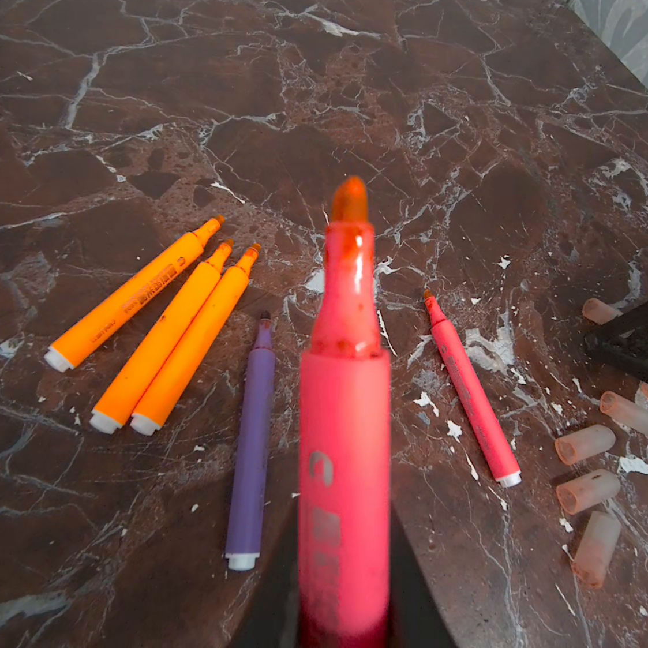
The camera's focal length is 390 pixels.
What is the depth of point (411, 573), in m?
0.07
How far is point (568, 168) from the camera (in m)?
0.40
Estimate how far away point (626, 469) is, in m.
0.26
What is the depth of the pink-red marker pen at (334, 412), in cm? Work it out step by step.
Real size ≈ 1.4 cm
Opposite edges: (300, 412), (390, 413)
Size in the image = √((390 − 300)² + (413 − 412)²) = 90 px
Depth = focal length × real size ÷ size in the image = 390 × 1.4 ÷ 90 = 6.1 cm
